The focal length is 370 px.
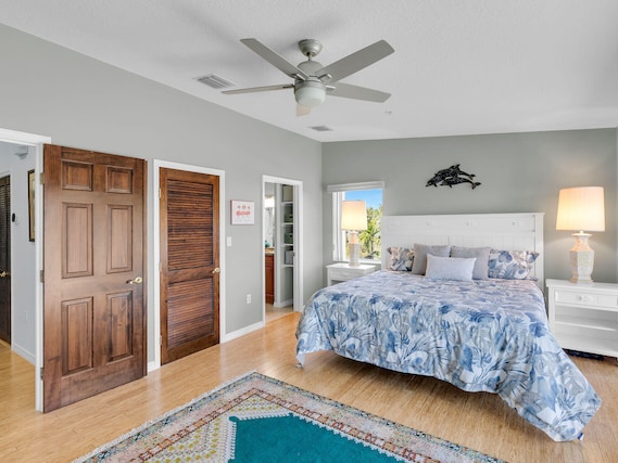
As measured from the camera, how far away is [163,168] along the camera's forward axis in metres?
3.62

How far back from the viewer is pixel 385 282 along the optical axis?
4057 millimetres

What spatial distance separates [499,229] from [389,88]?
2546 millimetres

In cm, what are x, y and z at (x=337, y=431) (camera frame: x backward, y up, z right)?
(-249, -133, 19)

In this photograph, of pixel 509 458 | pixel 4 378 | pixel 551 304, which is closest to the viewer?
pixel 509 458

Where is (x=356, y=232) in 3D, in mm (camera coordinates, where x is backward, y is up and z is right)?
(-5833, -18, 742)

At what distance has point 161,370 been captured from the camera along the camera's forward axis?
11.5 ft

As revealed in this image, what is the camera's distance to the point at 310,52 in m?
2.66

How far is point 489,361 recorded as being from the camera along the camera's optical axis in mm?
2754

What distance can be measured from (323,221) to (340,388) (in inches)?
133

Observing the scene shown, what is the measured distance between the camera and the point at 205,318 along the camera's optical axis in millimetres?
4099

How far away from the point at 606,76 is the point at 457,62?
128 centimetres

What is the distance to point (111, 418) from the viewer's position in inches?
105

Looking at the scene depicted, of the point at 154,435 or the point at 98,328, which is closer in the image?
the point at 154,435

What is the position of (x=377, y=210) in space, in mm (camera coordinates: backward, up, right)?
(-5968, 328, 1087)

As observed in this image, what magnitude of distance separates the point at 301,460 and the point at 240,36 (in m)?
2.75

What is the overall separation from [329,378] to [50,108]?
314cm

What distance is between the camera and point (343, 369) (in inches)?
139

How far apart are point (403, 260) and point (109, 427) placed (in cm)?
372

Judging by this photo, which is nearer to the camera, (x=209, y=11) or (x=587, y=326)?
(x=209, y=11)

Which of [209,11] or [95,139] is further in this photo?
[95,139]

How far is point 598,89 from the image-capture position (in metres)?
3.35

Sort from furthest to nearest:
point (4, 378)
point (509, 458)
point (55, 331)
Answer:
point (4, 378) → point (55, 331) → point (509, 458)
